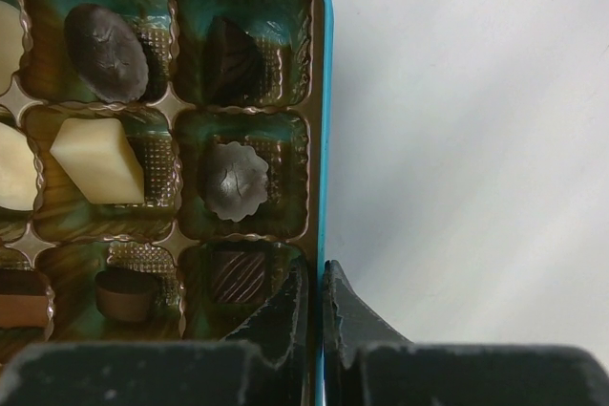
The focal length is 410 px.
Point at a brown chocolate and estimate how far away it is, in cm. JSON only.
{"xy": [1, 300], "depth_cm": 13.5}
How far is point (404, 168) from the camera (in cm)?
20.9
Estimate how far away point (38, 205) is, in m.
0.137
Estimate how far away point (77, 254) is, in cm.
14.8
